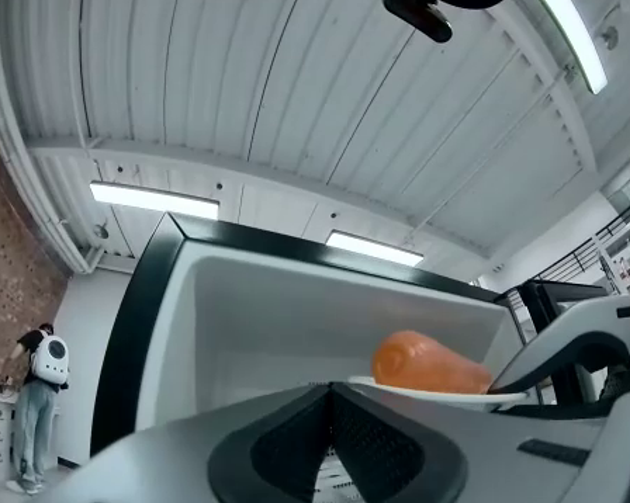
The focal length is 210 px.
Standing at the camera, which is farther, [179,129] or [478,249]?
[478,249]

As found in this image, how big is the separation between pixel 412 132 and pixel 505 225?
2.002m

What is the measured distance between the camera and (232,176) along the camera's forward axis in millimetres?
1640

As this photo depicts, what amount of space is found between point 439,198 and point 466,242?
0.971m

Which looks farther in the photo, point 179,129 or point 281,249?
point 179,129

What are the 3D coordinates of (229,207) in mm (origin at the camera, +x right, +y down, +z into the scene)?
(-868, -466, 2125)

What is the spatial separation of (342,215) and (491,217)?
6.291ft

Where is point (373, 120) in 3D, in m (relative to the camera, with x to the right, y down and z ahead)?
(0.435, -1.031, 1.518)

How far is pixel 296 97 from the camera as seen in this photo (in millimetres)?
1393

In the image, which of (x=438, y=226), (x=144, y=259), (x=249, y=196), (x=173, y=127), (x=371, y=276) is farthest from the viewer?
(x=438, y=226)

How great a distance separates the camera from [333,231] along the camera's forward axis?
77.08 inches

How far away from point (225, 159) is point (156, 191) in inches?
23.90

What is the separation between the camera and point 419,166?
181.0 cm

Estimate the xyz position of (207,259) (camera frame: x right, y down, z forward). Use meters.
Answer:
(-0.066, 0.004, 0.124)

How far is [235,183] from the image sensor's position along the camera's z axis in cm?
191.6

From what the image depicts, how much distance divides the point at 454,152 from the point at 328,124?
3.819 feet

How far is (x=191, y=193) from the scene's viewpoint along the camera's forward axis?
76.40 inches

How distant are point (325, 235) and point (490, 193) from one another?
1.958 metres

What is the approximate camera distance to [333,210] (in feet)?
7.219

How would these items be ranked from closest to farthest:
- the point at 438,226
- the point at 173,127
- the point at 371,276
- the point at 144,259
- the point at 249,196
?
the point at 144,259 → the point at 371,276 → the point at 173,127 → the point at 249,196 → the point at 438,226

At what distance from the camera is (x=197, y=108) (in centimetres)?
137.6

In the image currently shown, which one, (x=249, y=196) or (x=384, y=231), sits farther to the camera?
(x=384, y=231)

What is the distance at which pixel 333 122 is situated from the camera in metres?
1.543
